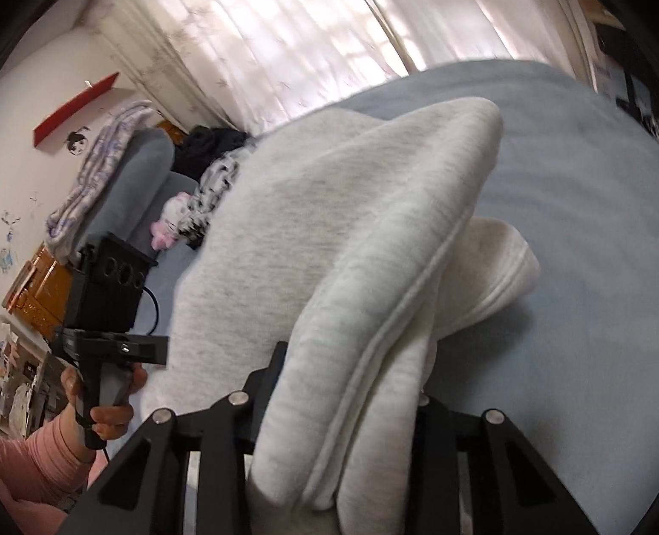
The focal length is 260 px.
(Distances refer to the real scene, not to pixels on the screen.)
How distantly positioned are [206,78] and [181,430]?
1.59 metres

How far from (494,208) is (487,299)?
203 millimetres

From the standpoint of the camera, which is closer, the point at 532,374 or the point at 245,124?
the point at 532,374

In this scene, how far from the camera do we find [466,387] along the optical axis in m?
0.16

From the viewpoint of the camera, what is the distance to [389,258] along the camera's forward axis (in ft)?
0.25

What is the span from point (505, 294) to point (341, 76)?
125.4cm

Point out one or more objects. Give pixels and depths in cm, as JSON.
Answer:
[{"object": "plush toy", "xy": [169, 226], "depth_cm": 78.0}]

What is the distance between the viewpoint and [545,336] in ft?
0.47

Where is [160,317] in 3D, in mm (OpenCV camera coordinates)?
(-388, 110, 505)

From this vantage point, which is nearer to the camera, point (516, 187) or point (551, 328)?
point (551, 328)

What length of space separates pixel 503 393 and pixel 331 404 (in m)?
0.15

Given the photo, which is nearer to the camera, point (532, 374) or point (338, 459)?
point (338, 459)

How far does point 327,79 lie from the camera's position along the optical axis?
1.00m

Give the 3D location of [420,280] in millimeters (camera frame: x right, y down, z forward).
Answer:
(27, 4, 75)

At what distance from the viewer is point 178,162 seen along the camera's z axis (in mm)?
1158

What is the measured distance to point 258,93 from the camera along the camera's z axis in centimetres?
111.4

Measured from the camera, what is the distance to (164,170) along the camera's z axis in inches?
33.64

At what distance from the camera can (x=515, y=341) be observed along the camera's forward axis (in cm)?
15.7
